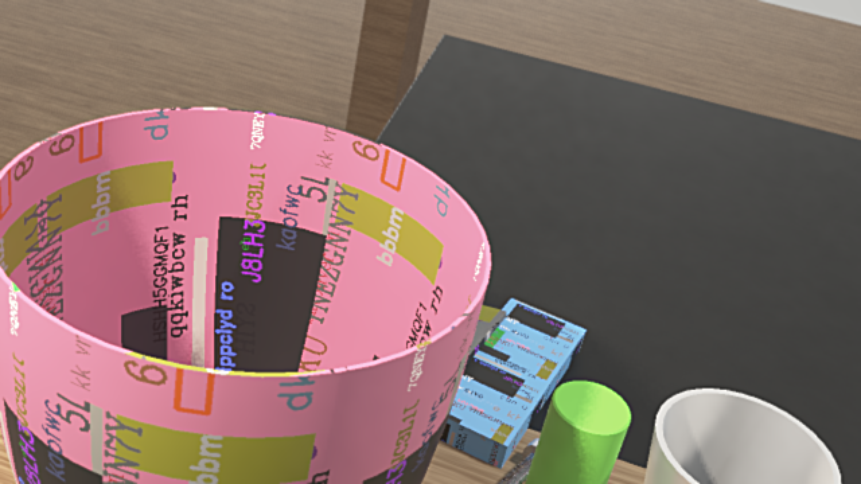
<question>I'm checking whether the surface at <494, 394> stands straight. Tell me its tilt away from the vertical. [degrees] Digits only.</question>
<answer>90</answer>
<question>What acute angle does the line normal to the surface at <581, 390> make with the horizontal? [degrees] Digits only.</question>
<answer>90</answer>
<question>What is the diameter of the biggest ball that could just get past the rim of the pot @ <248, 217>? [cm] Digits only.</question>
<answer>17.6</answer>
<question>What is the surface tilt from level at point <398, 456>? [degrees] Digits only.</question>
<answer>86</answer>
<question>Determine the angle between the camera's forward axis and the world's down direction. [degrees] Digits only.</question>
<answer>59</answer>
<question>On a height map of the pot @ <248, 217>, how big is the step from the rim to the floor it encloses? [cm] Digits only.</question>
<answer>15.1</answer>
